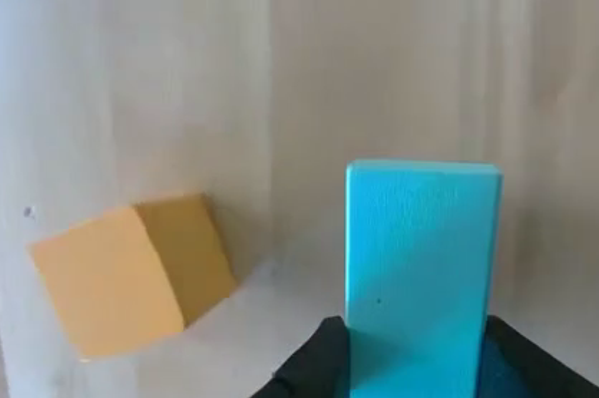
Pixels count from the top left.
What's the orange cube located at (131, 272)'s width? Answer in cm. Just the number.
3.0

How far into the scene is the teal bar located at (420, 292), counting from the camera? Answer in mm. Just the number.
92

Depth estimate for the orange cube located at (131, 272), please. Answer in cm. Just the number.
10.2

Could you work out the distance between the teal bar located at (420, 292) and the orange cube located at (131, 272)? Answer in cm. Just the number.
6.4

